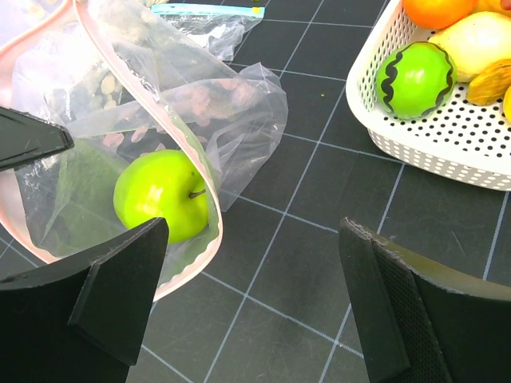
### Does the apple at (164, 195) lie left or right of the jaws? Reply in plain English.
It's left for the apple at (164, 195).

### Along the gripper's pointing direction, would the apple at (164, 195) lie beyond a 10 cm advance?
no

